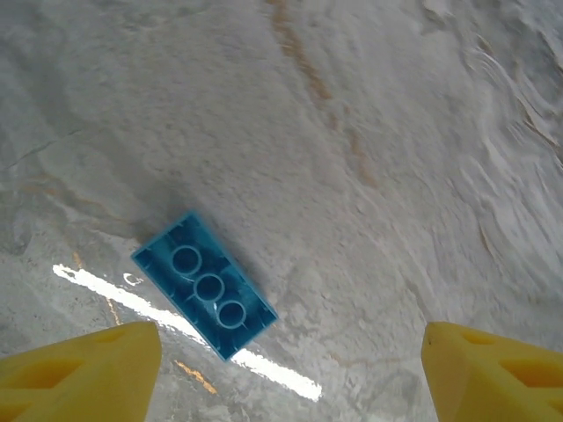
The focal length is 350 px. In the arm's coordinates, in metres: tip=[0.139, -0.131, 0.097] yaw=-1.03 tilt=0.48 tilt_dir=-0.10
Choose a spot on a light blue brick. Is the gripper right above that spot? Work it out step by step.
Light blue brick: at (204, 284)
Going straight down, the gripper lands at: (244, 275)
Error right in the image ≈ -0.019 m
Error up in the image ≈ -0.002 m
Image right, in the arm's axes = (cos(yaw), sin(yaw)) = (cos(-1.03), sin(-1.03)) = (0.515, -0.857)
Image up, in the arm's axes = (-sin(yaw), cos(yaw)) = (0.857, 0.515)
Move = error right × image right + error up × image up = -0.019 × (0.515, -0.857) + (-0.002) × (0.857, 0.515) = (-0.011, 0.015) m
Target = tip + move = (0.139, -0.131) + (-0.011, 0.015) = (0.128, -0.116) m
Length of the move = √((-0.011)² + 0.015²) = 0.019 m
Lined up (within 0.02 m)? 0.019 < 0.02, so yes
